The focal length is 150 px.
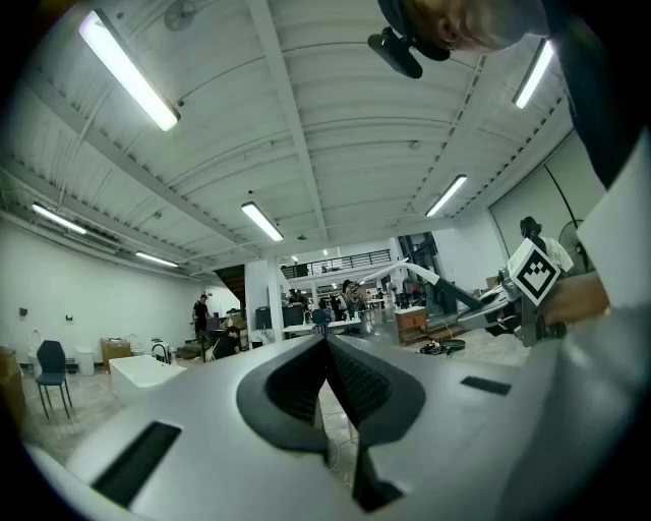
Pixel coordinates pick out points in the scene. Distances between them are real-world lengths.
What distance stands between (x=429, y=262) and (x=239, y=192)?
6.991 metres

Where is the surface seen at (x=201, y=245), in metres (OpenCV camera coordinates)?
(-3.043, -0.359, 3.185)

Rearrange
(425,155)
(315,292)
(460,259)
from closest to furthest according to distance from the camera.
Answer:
(425,155) → (460,259) → (315,292)

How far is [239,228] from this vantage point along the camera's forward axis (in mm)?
2874

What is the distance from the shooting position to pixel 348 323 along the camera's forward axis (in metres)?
3.186

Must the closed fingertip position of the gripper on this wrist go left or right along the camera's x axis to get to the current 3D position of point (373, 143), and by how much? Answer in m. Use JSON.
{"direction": "right", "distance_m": 0.568}

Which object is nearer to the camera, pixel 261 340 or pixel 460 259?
pixel 261 340

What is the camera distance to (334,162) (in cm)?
176.6

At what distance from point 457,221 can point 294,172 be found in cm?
485.6

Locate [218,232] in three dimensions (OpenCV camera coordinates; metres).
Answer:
(-1.997, -0.519, 2.503)

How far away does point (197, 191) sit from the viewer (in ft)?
5.533

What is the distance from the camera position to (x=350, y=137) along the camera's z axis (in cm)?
143.4

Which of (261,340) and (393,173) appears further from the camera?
(261,340)

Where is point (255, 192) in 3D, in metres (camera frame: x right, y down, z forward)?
(-1.023, -0.994, 2.040)

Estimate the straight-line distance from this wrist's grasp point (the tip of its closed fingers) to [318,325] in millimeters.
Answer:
4214

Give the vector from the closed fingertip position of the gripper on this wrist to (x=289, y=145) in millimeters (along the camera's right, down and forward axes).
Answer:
(-400, -1310, 1309)

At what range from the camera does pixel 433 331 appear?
2.919 m

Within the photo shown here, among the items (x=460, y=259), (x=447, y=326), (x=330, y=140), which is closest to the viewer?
(x=330, y=140)

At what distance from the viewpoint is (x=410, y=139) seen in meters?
1.456

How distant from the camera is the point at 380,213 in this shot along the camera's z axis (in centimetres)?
321.3

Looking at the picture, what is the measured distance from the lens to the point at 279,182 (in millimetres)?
1955

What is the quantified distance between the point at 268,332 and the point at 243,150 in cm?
342.3

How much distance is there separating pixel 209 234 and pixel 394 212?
410.1 centimetres

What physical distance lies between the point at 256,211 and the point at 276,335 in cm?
291.1

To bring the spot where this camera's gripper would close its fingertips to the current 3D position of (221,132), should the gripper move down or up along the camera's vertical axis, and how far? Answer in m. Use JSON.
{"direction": "up", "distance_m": 1.303}

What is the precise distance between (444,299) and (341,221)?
12.266 feet

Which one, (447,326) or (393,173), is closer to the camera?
(393,173)
